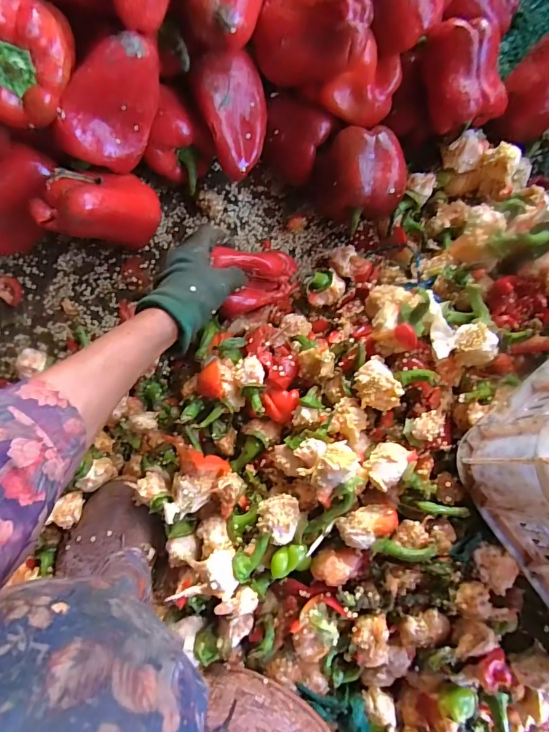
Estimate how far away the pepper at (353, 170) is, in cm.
43.7
